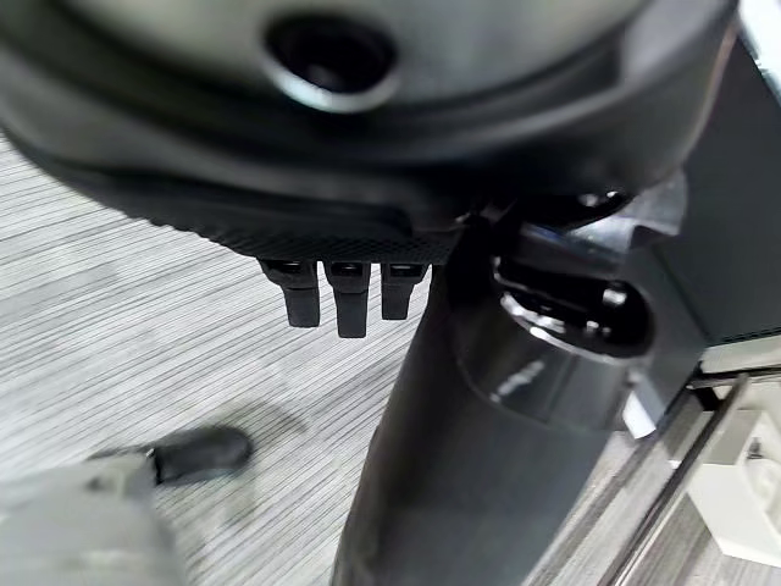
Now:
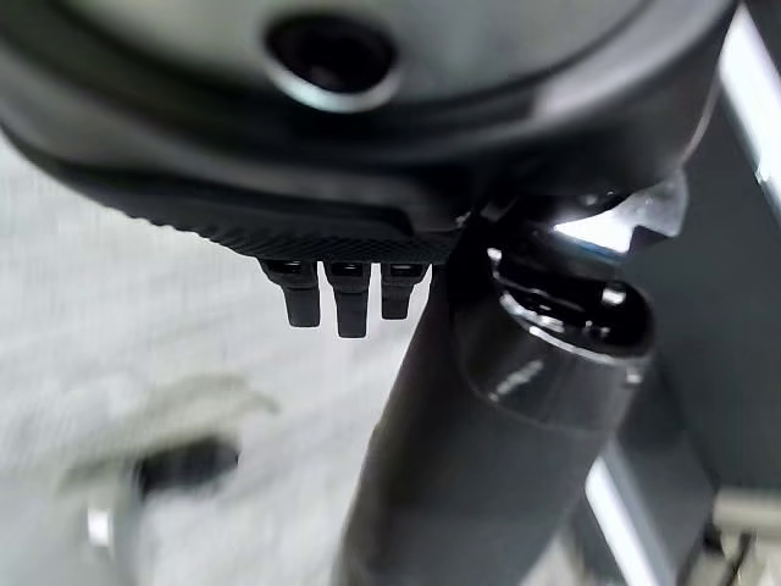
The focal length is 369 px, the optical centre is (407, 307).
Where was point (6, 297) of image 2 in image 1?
[38, 199]
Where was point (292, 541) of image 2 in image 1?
[318, 406]
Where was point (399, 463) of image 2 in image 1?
on the gripper
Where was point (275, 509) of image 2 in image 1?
[299, 379]
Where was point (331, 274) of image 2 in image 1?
on the gripper
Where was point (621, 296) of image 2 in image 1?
on the gripper
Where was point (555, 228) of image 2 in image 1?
moved
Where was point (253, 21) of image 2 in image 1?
on the gripper
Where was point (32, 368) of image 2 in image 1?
[69, 258]
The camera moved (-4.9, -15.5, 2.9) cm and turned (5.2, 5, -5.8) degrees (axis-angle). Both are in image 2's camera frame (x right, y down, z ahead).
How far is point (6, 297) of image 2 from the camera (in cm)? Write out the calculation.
In image 1: (38, 199)
Lens distortion: small
Corrected for the turn = (38, 199) rotated by (-5.2, -5, 5.8) degrees = (-8, 185)
Parallax in y = 185 - 297 = -112 px
Pixels from centre = 185 - 307 = -122 px
Depth = (focal length * move down - pixels from centre * move ahead) / parallax = (369 * (-15.5) - (-122) * 2.9) / (-112) = (-5719.5 - (-353.8)) / (-112) = -5365.7 / (-112) = 47.9 cm
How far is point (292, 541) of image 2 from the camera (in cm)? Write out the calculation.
In image 1: (318, 406)
Lens distortion: small
Corrected for the turn = (318, 406) rotated by (-5.2, -5, 5.8) degrees = (268, 434)
Parallax in y = 434 - 541 = -107 px
Pixels from centre = 434 - 307 = 127 px
Depth = (focal length * move down - pixels from centre * move ahead) / parallax = (369 * (-15.5) - 127 * 2.9) / (-107) = (-5719.5 - 368.3) / (-107) = -6087.8 / (-107) = 56.9 cm
